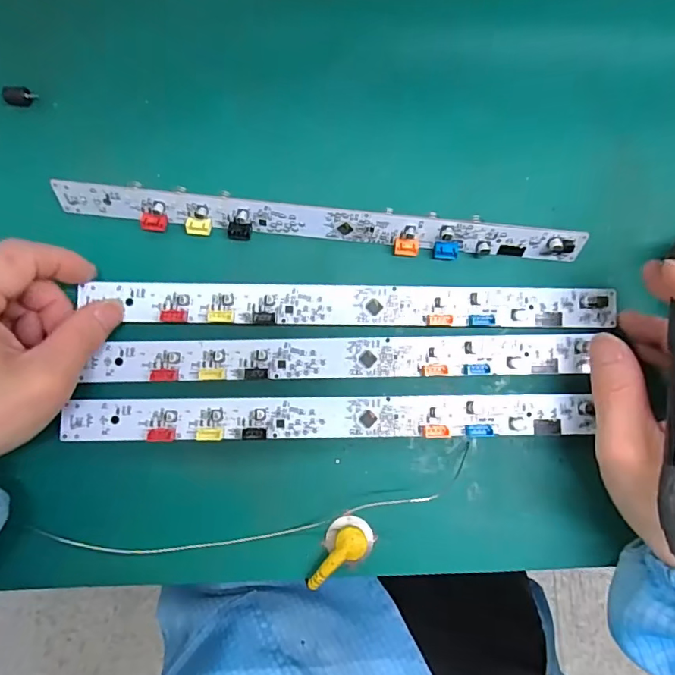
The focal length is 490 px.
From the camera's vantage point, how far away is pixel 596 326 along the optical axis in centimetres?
26.7

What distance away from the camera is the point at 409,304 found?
265 mm

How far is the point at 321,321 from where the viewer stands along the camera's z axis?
265 mm

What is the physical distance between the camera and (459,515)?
10.41 inches

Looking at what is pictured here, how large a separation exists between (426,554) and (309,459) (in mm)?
81

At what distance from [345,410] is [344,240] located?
97mm

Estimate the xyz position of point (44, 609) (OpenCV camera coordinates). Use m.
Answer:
(-0.559, 0.518, 0.928)

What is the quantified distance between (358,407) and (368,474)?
38 mm

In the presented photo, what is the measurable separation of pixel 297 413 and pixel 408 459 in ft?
0.217

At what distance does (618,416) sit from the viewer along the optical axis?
0.223m

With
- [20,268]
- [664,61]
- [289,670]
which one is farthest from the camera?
[289,670]

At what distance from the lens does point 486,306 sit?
265 millimetres

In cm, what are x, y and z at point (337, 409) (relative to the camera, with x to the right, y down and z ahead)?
(0.0, 3.8, 25.8)

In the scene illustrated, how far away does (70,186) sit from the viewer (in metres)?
0.264

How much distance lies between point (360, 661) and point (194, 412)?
9.35 inches

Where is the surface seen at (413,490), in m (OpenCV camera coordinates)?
(0.041, 0.083, 0.265)

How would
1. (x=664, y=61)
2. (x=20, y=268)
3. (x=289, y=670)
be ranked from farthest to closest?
(x=289, y=670) → (x=664, y=61) → (x=20, y=268)

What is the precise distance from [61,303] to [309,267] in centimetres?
13.4

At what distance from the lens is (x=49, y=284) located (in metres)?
0.252

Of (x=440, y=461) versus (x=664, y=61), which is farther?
(x=664, y=61)

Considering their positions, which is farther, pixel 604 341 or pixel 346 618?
pixel 346 618

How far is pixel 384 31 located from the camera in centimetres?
30.2

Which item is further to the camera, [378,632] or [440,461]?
[378,632]
